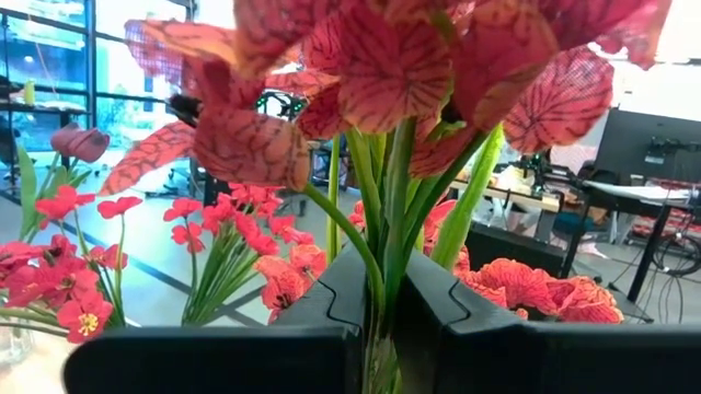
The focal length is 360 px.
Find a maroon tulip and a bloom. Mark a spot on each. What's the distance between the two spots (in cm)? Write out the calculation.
Maroon tulip: pixel (77, 142), depth ≈ 45.9 cm
Bloom: pixel (83, 313), depth ≈ 22.8 cm
Gap in the image plane ≈ 23.2 cm
Depth gap = 45.9 − 22.8 = 23.1 cm
Total distance = √(gap in the image plane² + depth gap²) = √(23.2² + 23.1²) = 32.7 cm
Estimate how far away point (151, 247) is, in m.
2.65
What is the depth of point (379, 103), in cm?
7.0
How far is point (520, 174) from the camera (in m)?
3.02
